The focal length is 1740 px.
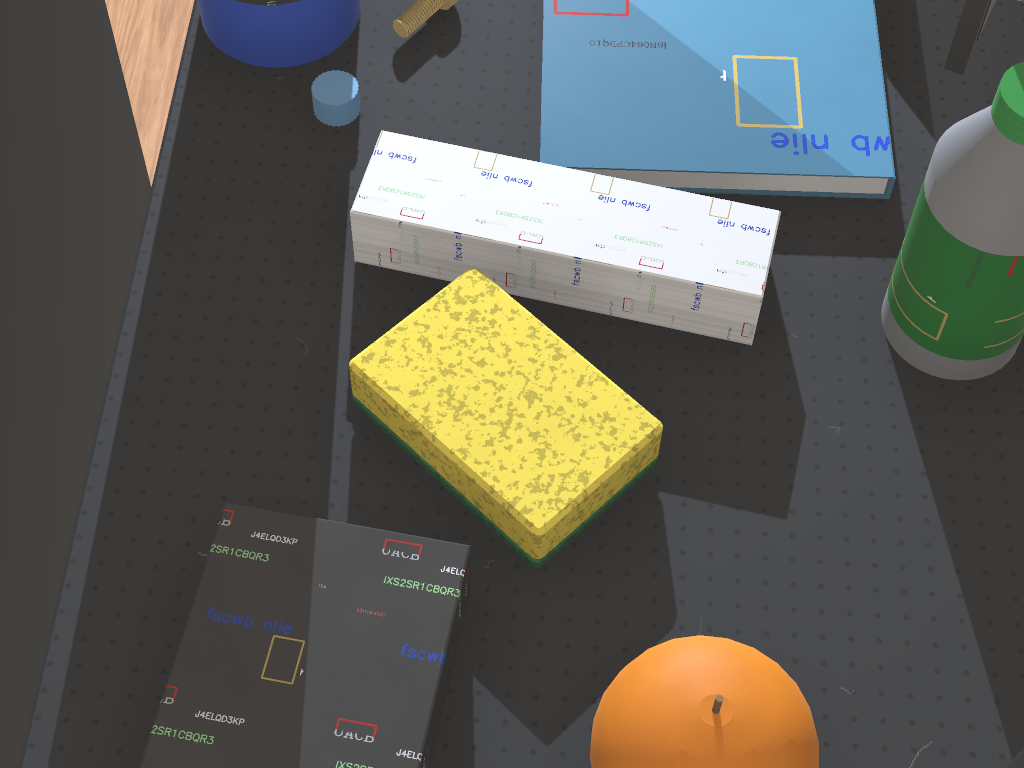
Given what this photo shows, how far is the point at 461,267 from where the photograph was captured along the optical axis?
2.404 ft

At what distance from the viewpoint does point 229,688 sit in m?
0.601

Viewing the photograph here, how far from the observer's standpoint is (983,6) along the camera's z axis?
660 millimetres

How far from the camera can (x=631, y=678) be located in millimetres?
583

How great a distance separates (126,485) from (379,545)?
120mm

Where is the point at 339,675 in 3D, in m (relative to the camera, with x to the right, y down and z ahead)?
(-0.060, 0.101, 0.604)

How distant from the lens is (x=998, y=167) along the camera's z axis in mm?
630

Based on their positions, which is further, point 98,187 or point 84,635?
point 98,187

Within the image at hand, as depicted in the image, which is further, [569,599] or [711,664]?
[569,599]

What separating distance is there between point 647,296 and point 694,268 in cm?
2.4

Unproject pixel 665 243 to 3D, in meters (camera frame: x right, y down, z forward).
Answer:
(0.063, -0.058, 0.713)

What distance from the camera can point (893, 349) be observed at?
729 mm

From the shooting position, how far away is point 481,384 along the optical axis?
68.1 centimetres

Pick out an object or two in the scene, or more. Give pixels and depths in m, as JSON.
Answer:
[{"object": "bolt", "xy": [419, 15], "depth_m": 0.814}, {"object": "sponge", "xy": [505, 415], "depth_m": 0.673}]

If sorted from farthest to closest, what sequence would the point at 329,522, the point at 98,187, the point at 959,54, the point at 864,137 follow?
1. the point at 98,187
2. the point at 864,137
3. the point at 959,54
4. the point at 329,522

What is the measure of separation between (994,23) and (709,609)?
346mm

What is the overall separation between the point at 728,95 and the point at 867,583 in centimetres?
24.0

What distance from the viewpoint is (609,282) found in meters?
0.716
